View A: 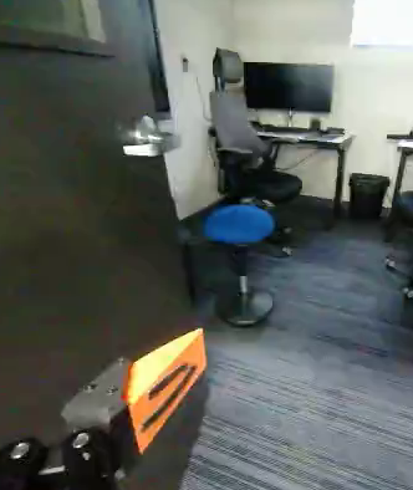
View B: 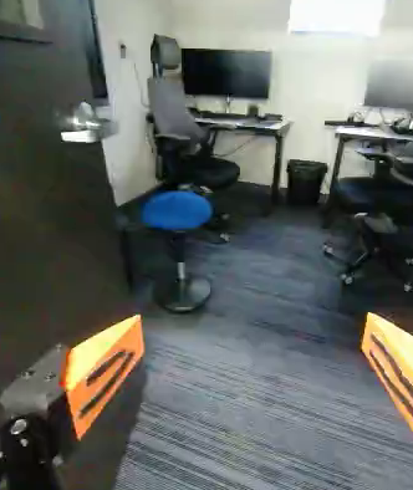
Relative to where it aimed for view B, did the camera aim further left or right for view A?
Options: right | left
left
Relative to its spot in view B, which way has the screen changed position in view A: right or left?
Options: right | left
right
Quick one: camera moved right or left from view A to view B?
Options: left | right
right
